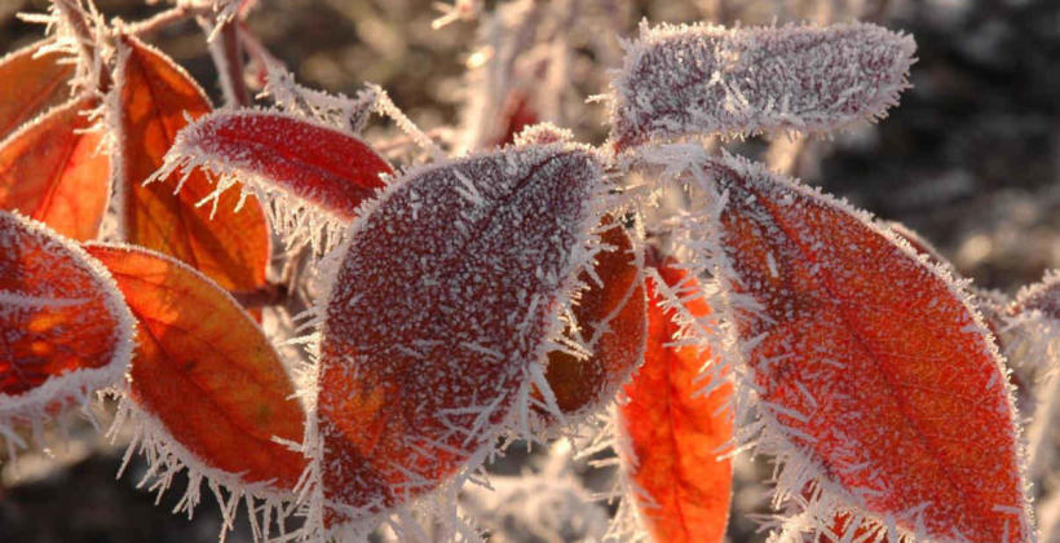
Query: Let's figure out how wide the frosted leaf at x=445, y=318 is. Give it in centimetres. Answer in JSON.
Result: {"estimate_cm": 2.4}
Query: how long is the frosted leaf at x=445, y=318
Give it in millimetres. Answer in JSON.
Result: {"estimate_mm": 46}
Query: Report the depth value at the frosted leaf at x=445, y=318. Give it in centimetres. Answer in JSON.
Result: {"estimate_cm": 17.1}
